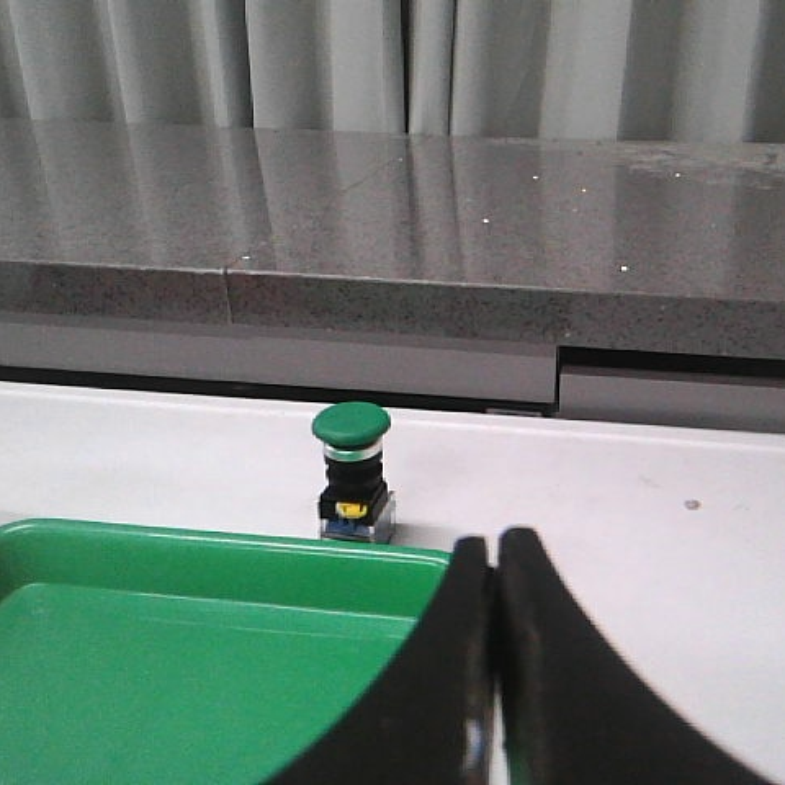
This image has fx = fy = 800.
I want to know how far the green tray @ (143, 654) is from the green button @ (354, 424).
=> Roughly 13.5 cm.
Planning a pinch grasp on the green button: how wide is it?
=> Roughly 3.7 cm.
